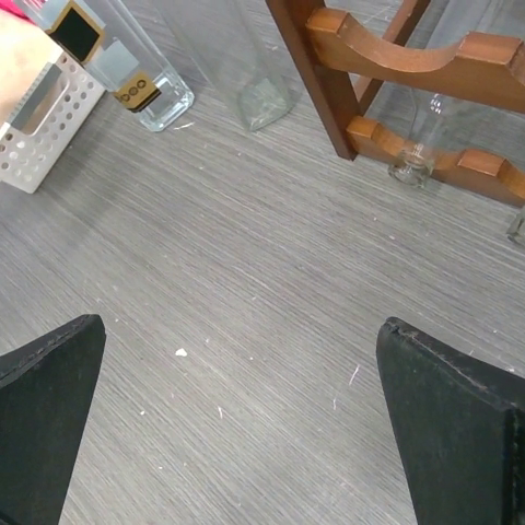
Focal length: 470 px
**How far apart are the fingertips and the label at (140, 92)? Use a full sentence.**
The separation between the fingertips and the label at (140, 92) measures 14.9 inches.

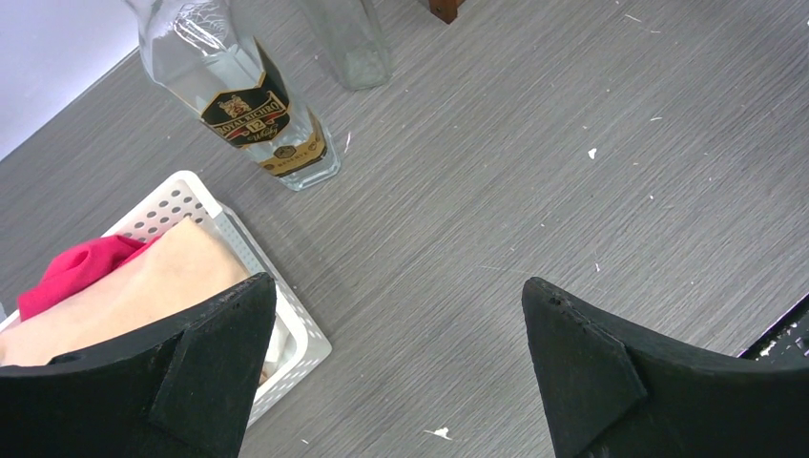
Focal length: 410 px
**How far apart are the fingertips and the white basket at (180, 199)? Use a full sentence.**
The separation between the fingertips and the white basket at (180, 199) measures 12.6 inches.

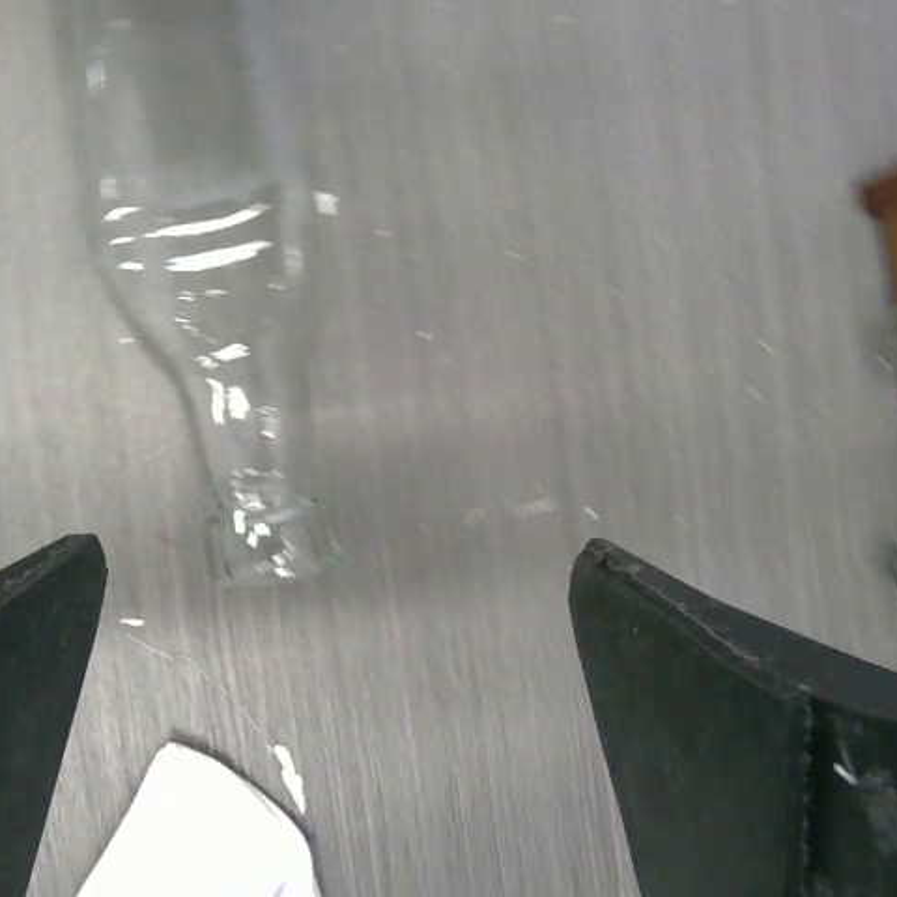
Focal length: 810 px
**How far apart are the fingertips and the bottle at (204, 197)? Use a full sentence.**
The separation between the fingertips and the bottle at (204, 197) measures 8.5 inches.

